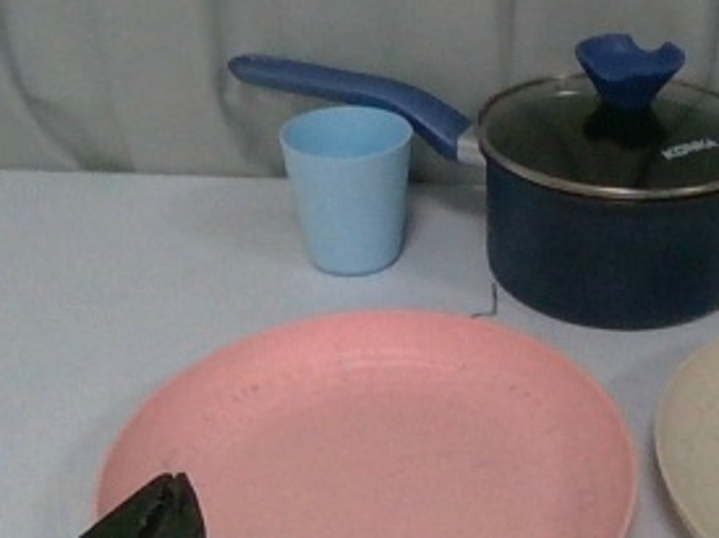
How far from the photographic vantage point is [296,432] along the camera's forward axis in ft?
1.652

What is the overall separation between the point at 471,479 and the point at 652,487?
8.2 centimetres

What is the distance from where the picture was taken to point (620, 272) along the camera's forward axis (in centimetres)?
54.7

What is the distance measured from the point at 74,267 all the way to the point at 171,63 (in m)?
0.143

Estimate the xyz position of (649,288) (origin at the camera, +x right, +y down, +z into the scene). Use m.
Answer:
(0.158, 0.011, 0.551)

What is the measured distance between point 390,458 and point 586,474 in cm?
9.1

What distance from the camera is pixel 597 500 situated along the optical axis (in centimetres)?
43.4

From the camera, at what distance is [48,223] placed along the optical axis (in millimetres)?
714

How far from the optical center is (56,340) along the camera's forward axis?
59.8 centimetres

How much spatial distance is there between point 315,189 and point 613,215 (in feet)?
0.567

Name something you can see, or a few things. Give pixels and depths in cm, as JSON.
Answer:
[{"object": "pink plate", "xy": [367, 497], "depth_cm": 46.3}]

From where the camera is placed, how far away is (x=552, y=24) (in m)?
0.635

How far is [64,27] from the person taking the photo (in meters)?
0.693

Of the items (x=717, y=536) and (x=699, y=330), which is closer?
(x=717, y=536)

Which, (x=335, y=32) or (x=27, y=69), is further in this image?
(x=27, y=69)

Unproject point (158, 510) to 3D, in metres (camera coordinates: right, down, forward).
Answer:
(-0.017, 0.021, 0.095)

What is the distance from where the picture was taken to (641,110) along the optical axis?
0.582m

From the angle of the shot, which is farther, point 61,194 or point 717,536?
point 61,194
